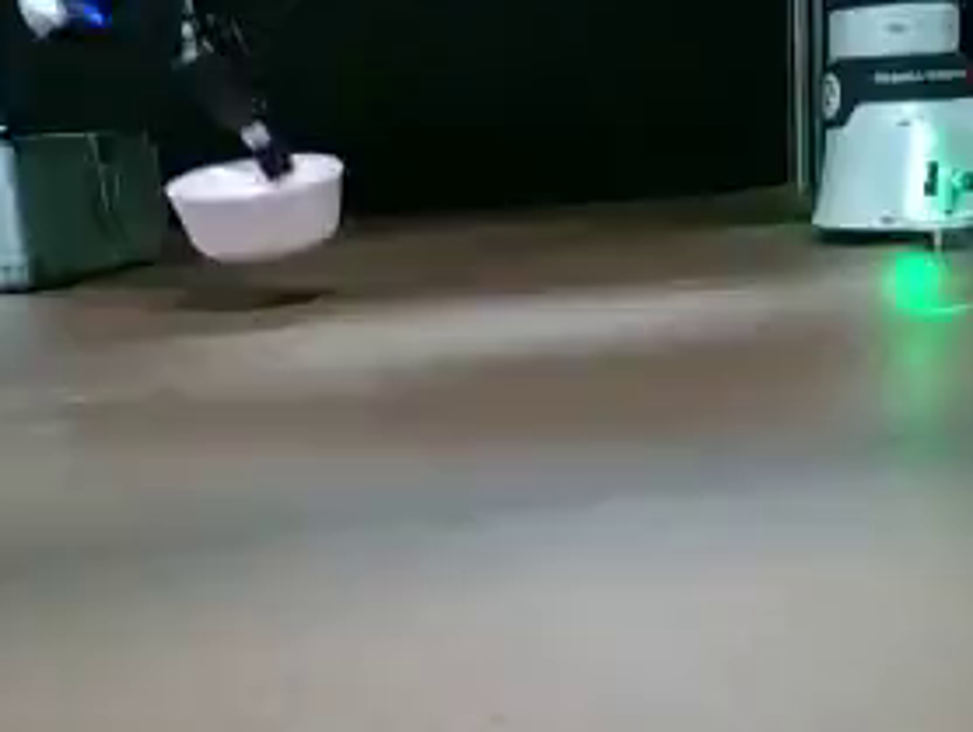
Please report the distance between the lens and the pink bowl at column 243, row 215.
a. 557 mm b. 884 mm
b. 884 mm
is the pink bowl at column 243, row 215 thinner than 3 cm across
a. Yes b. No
b. No
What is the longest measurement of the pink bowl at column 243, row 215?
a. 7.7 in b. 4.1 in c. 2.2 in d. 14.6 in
b. 4.1 in
